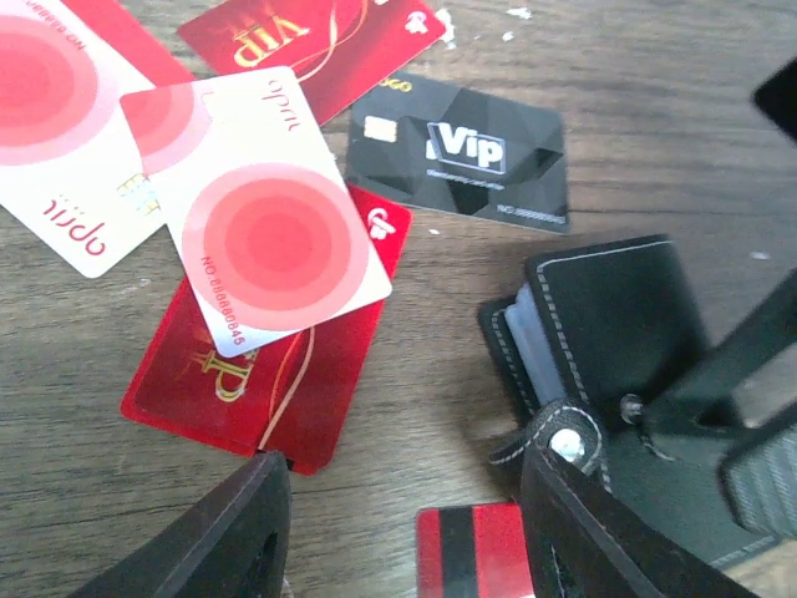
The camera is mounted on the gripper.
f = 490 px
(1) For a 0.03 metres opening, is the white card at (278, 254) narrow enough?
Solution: no
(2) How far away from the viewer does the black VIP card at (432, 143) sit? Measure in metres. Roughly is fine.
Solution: 0.17 metres
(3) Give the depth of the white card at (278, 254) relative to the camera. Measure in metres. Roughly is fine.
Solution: 0.14 metres
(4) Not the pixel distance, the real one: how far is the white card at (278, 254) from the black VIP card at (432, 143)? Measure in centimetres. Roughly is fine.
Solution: 7 centimetres
